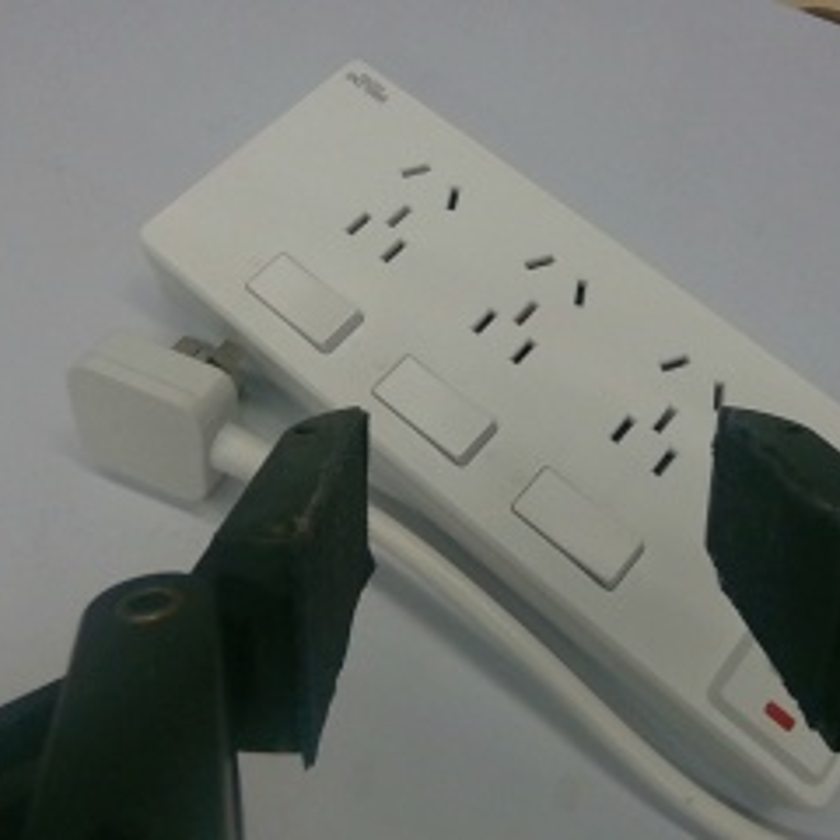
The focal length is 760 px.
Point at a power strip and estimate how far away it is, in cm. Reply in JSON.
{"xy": [428, 299], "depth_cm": 19.4}
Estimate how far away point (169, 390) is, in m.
0.170
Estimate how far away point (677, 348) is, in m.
0.192
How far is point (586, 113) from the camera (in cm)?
25.1
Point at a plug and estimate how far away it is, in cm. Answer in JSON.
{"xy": [155, 393], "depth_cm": 16.9}
